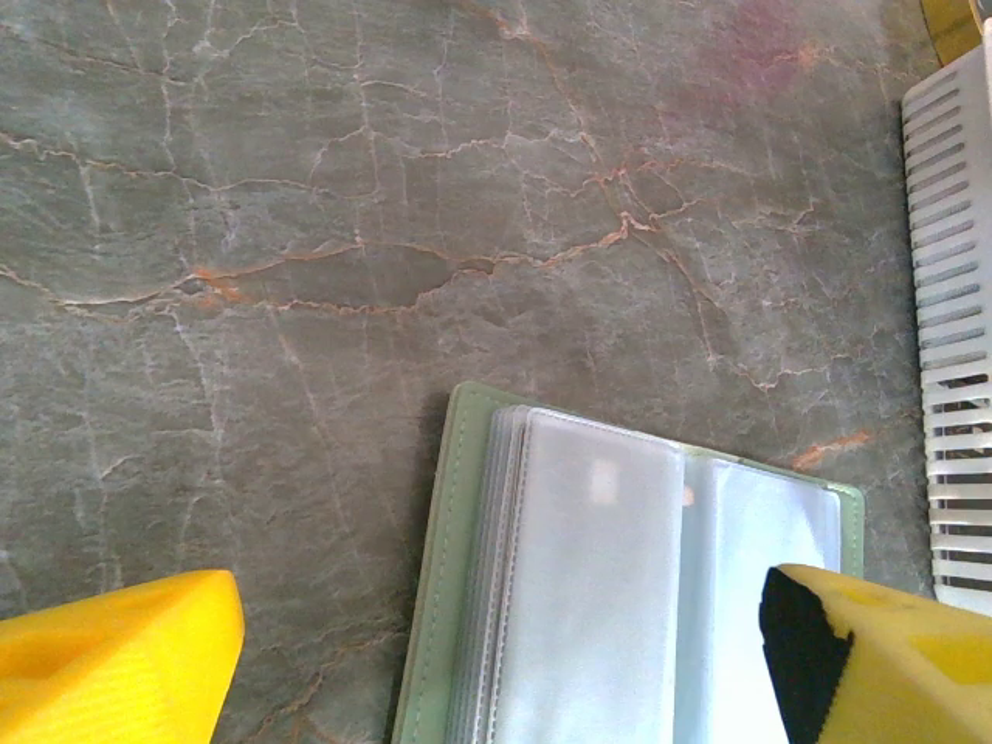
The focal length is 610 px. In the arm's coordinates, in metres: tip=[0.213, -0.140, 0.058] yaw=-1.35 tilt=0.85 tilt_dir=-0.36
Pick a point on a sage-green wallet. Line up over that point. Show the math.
Sage-green wallet: at (428, 675)
Going straight down, the gripper lands at: (381, 574)
Error right in the picture ≈ 0.009 m
Error up in the picture ≈ -0.020 m
Picture right, in the arm's axes = (cos(yaw), sin(yaw)) = (cos(-1.35), sin(-1.35)) = (0.219, -0.976)
Picture up, in the arm's axes = (-sin(yaw), cos(yaw)) = (0.976, 0.219)
Move = error right × picture right + error up × picture up = 0.009 × (0.219, -0.976) + (-0.020) × (0.976, 0.219) = (-0.018, -0.013) m
New position = tip + move = (0.213, -0.140) + (-0.018, -0.013) = (0.195, -0.153) m
Distance to move = √((-0.018)² + (-0.013)²) = 0.022 m
Lined up before the move (within 0.02 m)? 0.022 ≥ 0.02, so no
